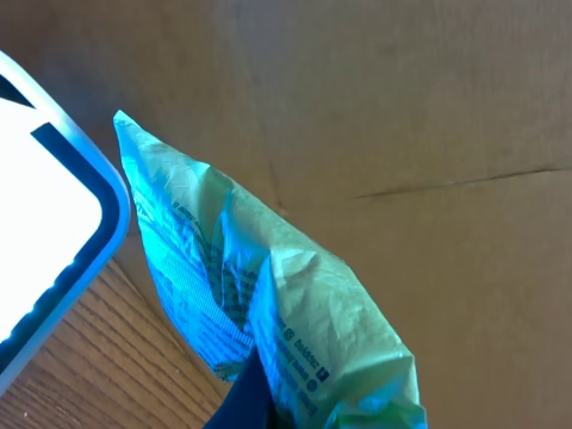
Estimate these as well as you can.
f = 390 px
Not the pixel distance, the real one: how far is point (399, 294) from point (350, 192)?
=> My estimate is 8.5 centimetres.
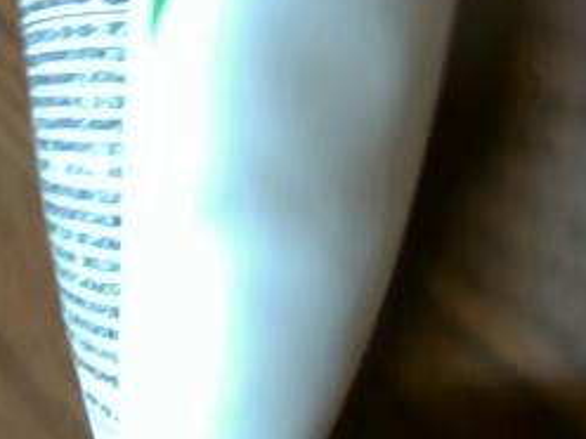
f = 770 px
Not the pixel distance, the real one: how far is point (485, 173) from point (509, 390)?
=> My estimate is 2.7 centimetres.
